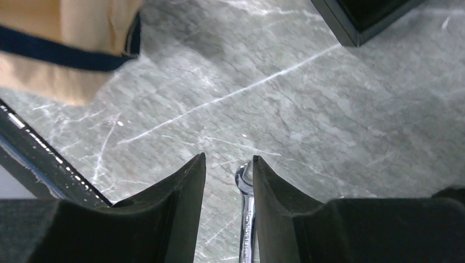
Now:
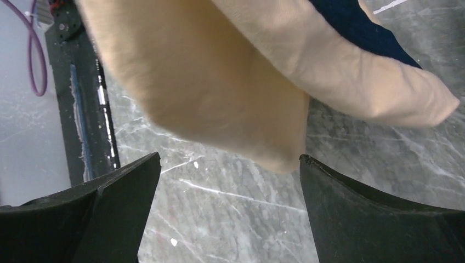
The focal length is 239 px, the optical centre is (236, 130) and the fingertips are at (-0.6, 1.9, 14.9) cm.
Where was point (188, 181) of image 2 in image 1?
[124, 140]
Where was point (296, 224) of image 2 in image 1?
[207, 116]
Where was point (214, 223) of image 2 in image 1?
[160, 156]
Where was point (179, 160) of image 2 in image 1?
[107, 129]
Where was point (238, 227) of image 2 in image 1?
[176, 147]
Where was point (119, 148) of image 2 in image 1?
[61, 153]
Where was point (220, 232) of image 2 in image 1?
[168, 160]
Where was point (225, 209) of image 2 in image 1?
[160, 141]
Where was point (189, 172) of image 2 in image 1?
[120, 133]
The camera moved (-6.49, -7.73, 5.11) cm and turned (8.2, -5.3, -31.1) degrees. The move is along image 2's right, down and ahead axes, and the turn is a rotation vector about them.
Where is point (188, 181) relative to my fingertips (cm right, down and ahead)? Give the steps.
In image 1: (124, 140)
Lens distortion: small
Corrected for the turn = (124, 140) rotated by (-8.2, 5.3, 31.1) degrees = (151, 120)
Parallax in y = 120 - 181 = -61 px
Pixels from centre = 120 - 130 = -10 px
Depth = (focal length × move down - pixels from centre × move ahead) / parallax = (239 × (-7.73) - (-10) × 5.11) / (-61) = (-1847.47 - (-51.1)) / (-61) = -1796.37 / (-61) = 29.4 cm
Right of the camera = (x - centre x) × depth / focal length = (188 - 236) × 29.4 / 239 = -5.9 cm
Down from the camera = (y - centre y) × depth / focal length = (181 - 130) × 29.4 / 239 = 6.3 cm
From the fingertips = (right, down, depth) - fingertips = (-5.9, 6.3, 29.4) - (-0.6, 1.9, 14.9) = (-5.3, 4.4, 14.5) cm
Between the fingers? no
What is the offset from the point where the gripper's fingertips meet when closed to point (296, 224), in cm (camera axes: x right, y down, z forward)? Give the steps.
In image 1: (207, 116)
Lens distortion: small
Corrected for the turn = (207, 116) rotated by (-8.2, 5.3, 31.1) degrees = (231, 142)
Parallax in y = 142 - 224 = -82 px
Pixels from centre = 142 - 130 = 12 px
Depth = (focal length × move down - pixels from centre × move ahead) / parallax = (239 × (-7.73) - 12 × 5.11) / (-82) = (-1847.47 - 61.32) / (-82) = -1908.79 / (-82) = 23.3 cm
Right of the camera = (x - centre x) × depth / focal length = (296 - 236) × 23.3 / 239 = 5.8 cm
Down from the camera = (y - centre y) × depth / focal length = (224 - 130) × 23.3 / 239 = 9.2 cm
From the fingertips = (right, down, depth) - fingertips = (5.8, 9.2, 23.3) - (-0.6, 1.9, 14.9) = (6.4, 7.3, 8.4) cm
Between the fingers? no
